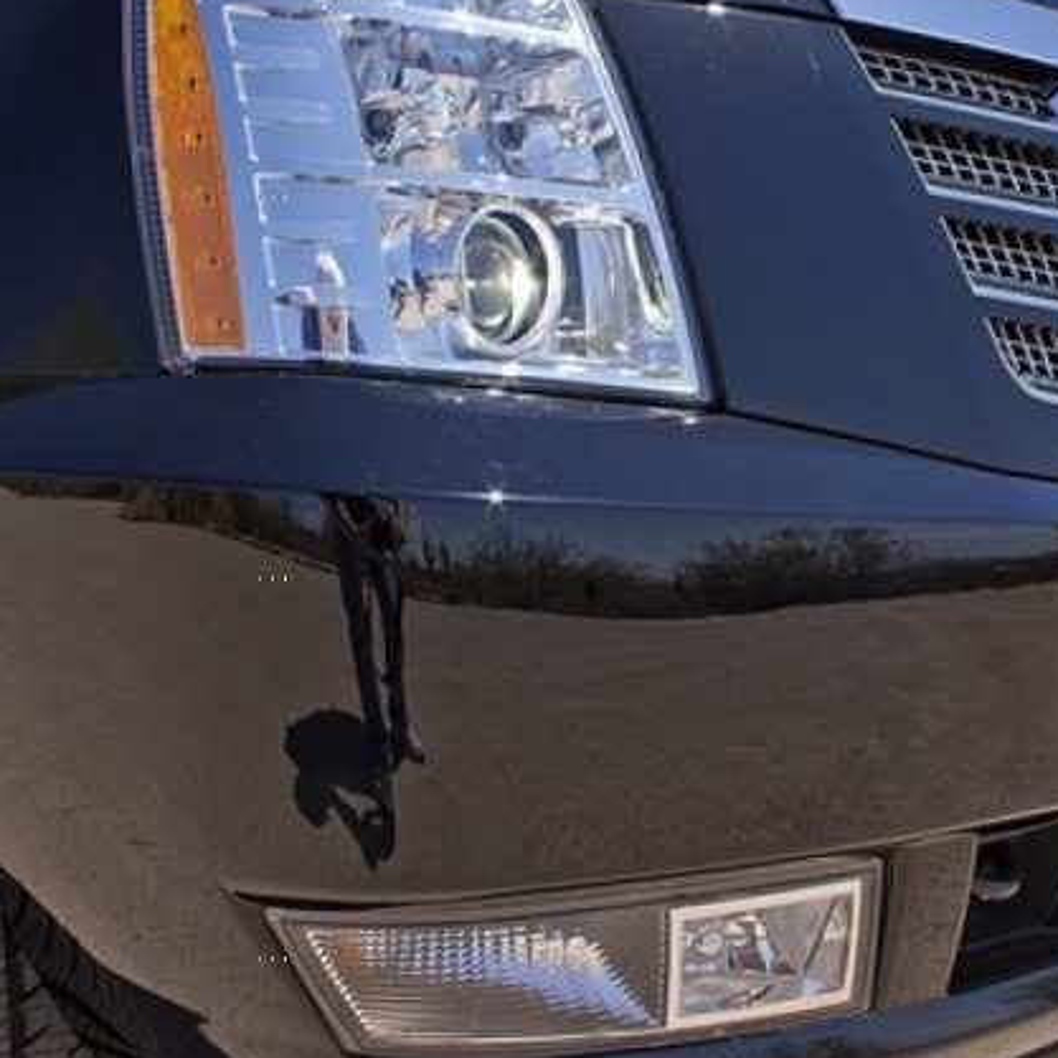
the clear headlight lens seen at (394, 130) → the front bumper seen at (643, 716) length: 0.43 metres
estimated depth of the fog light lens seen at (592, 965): 1.53 metres
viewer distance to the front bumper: 1.46 metres
